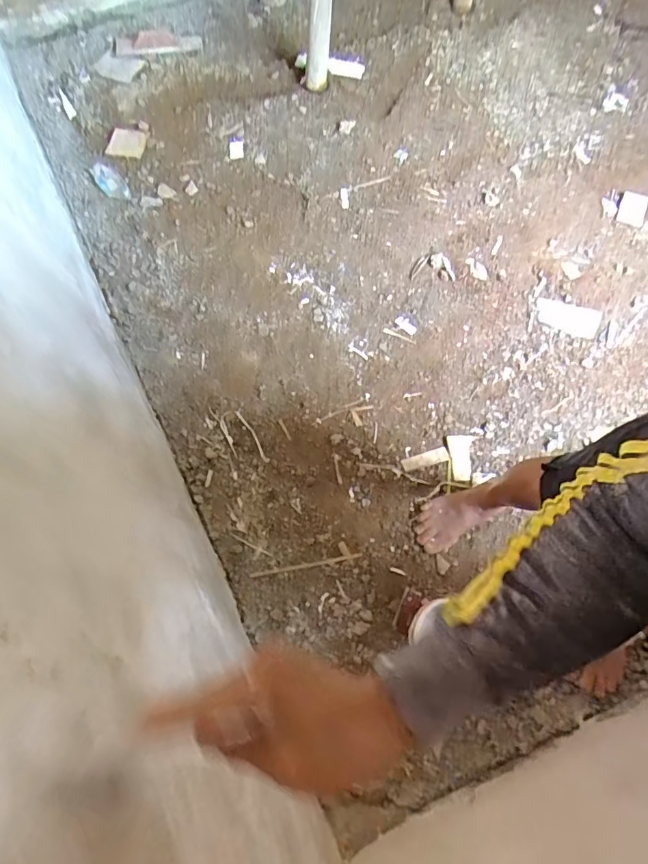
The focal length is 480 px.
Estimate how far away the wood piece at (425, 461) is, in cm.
124.2
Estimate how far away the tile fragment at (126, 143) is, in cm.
161.6
